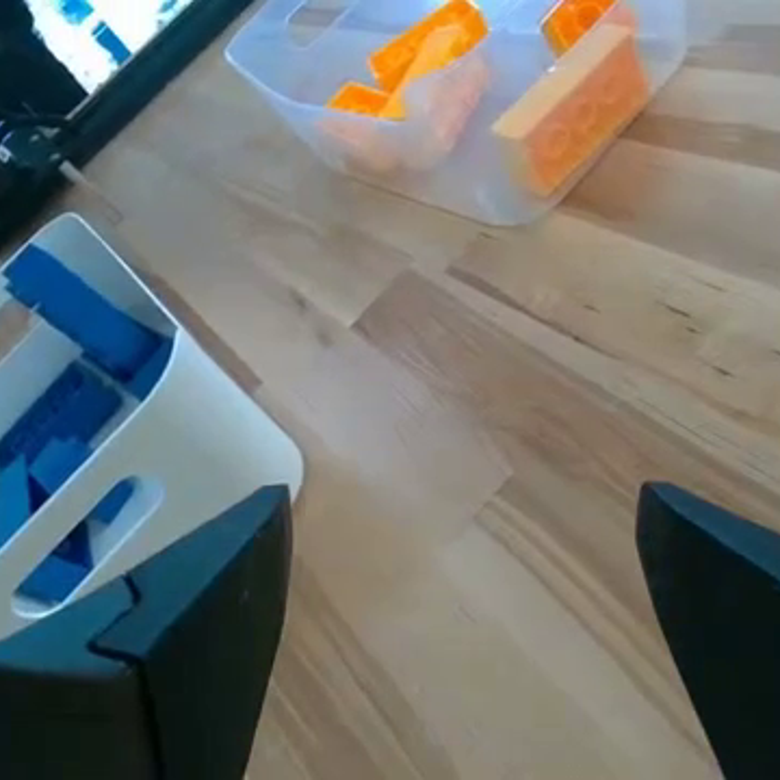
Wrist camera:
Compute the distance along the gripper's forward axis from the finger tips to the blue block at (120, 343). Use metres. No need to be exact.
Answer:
Close to 0.23 metres.
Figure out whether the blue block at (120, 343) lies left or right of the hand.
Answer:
I'm going with left.
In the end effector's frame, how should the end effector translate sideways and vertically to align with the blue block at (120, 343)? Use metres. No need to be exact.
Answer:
It's 0.15 metres left and 0.04 metres down in the gripper's frame.
